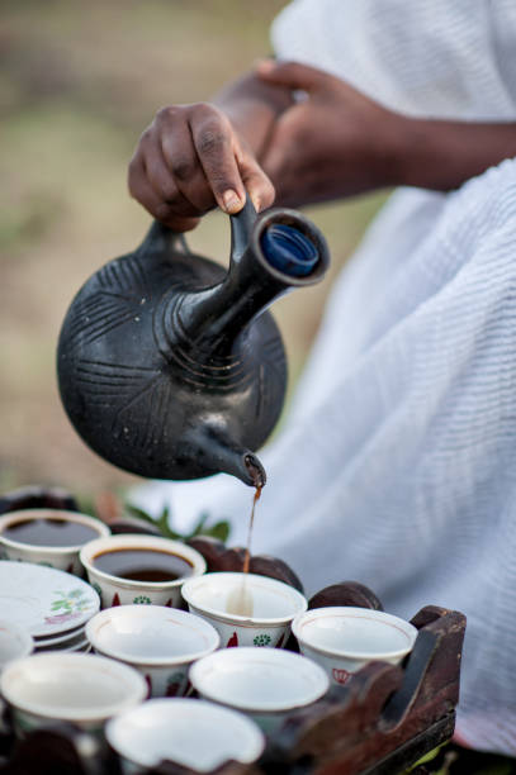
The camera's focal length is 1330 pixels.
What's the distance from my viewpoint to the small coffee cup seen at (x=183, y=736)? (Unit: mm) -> 622 millimeters
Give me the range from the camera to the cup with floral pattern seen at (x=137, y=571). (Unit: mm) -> 794 millimeters
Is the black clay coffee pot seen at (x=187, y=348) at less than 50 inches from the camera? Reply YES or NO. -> YES
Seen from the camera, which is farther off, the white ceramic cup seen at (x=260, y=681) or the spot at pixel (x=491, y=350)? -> the spot at pixel (x=491, y=350)
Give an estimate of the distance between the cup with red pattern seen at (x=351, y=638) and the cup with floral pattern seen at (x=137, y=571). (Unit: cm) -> 14.4 centimeters
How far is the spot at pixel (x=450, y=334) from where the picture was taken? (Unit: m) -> 0.852 meters
